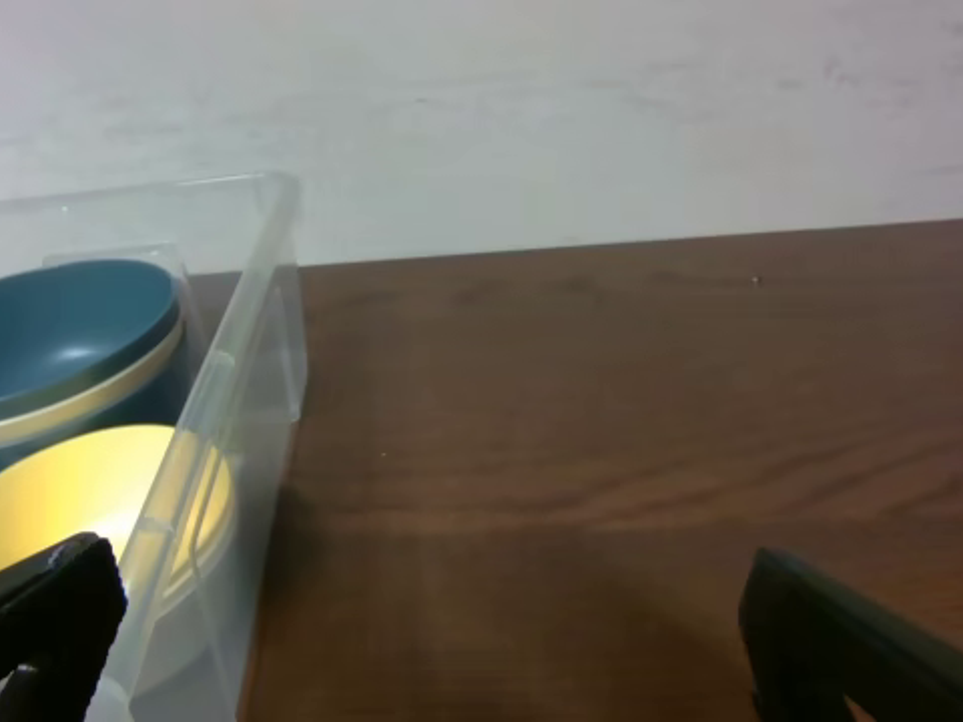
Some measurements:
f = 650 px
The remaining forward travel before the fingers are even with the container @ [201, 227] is 34 cm.
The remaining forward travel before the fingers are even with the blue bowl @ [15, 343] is 29 cm.
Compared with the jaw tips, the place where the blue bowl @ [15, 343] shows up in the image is higher.
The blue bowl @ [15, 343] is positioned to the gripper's left.
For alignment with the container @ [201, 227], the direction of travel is left.
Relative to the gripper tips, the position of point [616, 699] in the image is lower.
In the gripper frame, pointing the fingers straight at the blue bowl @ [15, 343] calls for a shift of 25 cm to the left and 9 cm down.
